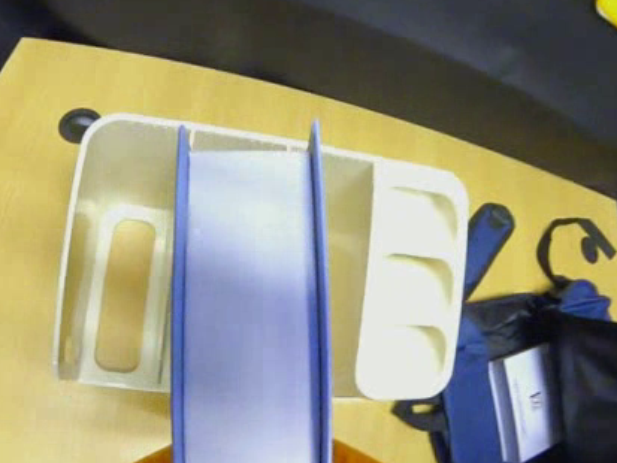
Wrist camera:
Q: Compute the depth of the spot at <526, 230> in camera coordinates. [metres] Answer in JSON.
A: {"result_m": 0.684}
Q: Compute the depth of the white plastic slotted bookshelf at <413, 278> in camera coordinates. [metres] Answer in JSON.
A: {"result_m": 0.396}
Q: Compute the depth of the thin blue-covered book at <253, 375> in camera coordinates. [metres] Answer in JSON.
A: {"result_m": 0.109}
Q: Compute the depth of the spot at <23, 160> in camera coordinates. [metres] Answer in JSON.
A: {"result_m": 0.465}
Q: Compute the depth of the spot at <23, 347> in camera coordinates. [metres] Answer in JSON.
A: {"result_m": 0.391}
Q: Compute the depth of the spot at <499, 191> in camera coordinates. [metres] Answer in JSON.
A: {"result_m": 0.698}
